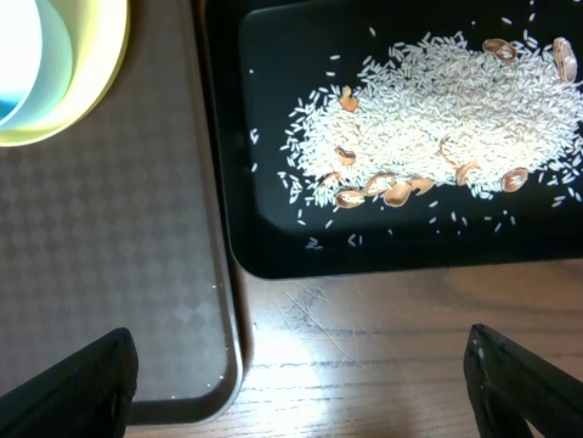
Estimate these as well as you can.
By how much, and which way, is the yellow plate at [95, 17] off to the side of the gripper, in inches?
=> 5.5 inches to the left
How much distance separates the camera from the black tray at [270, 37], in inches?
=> 10.5 inches
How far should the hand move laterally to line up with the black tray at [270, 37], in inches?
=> 0.7 inches to the left
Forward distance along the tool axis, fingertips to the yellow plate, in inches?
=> 9.2 inches
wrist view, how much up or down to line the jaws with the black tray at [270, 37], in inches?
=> 2.8 inches up
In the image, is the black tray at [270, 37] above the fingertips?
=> yes
